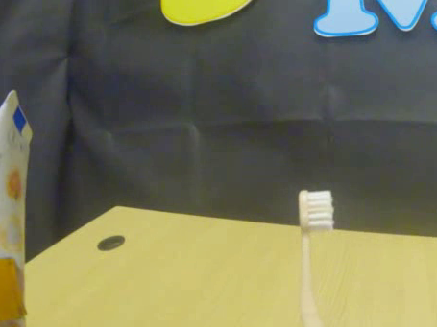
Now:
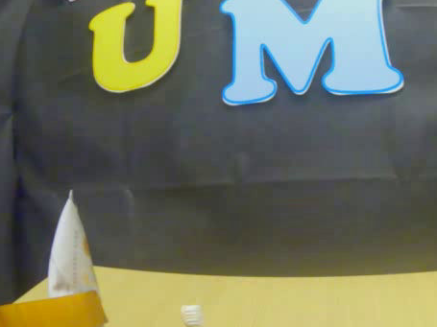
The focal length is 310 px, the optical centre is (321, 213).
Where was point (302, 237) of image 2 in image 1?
[396, 190]
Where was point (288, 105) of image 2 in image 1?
[390, 43]
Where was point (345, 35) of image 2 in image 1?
out of view
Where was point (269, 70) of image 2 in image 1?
[370, 4]
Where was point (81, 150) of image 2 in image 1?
[143, 85]
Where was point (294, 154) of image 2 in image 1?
[397, 95]
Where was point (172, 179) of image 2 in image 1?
[249, 116]
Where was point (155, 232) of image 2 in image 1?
[222, 175]
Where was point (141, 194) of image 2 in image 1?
[210, 132]
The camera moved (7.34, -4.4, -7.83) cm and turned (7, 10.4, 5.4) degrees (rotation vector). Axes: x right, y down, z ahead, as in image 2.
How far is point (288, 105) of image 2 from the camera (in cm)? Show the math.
Same point in image 1: (390, 43)
Lens distortion: too large to triangulate
Estimated depth ≈ 58.8 cm
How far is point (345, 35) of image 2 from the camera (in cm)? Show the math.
Same point in image 1: out of view, so can't triangulate
Estimated depth ≈ 53.2 cm
